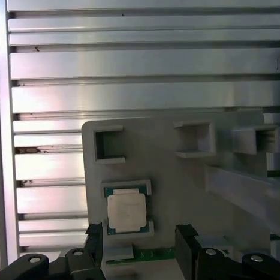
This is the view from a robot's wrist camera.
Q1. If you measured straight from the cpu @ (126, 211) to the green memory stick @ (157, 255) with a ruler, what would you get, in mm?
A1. 61 mm

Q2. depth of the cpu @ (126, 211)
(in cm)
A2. 26.2 cm

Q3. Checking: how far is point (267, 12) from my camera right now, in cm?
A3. 29.5 cm

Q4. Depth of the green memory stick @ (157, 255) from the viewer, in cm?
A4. 26.7 cm

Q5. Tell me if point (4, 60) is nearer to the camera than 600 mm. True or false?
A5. True

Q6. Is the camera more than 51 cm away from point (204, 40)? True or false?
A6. False

